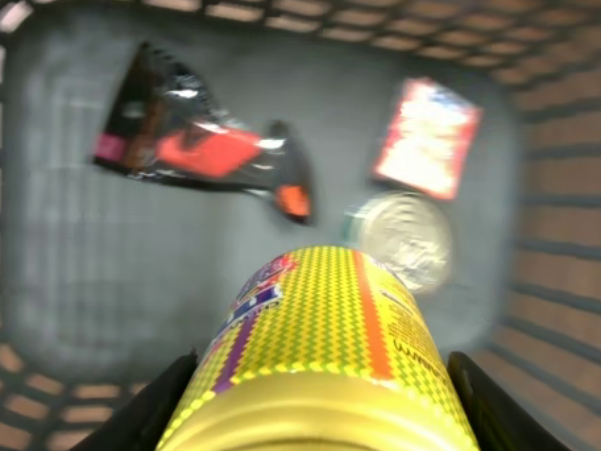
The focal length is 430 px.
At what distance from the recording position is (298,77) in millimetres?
295

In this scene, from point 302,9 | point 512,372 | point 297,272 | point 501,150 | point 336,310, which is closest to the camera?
point 336,310

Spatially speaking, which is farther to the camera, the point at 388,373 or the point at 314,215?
the point at 314,215

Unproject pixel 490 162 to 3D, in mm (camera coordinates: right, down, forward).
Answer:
(155, -51, 340)

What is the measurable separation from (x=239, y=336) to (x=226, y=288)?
213 mm

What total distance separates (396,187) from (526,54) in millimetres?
133

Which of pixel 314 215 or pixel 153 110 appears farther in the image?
pixel 314 215

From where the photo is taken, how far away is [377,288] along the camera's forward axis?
0.330 ft

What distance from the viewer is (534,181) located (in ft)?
1.08

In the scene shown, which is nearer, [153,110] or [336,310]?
[336,310]

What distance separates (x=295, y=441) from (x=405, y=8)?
10.13 inches

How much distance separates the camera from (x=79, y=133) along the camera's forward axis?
269 mm

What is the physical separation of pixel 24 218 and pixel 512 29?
325 millimetres

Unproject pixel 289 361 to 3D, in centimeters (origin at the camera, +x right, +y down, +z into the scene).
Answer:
(-0.2, 2.3, 7.2)

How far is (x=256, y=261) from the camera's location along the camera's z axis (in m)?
0.30

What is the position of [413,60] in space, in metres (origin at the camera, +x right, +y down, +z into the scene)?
(0.083, -0.121, 0.308)

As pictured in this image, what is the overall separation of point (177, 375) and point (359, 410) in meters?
0.04

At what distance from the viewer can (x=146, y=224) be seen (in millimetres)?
282

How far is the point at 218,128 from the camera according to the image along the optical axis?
0.844 ft

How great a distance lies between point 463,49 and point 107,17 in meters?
0.23

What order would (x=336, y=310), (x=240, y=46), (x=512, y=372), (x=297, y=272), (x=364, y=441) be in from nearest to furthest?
1. (x=364, y=441)
2. (x=336, y=310)
3. (x=297, y=272)
4. (x=240, y=46)
5. (x=512, y=372)

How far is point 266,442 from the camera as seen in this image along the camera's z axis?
6.3cm

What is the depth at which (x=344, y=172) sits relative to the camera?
1.020 feet
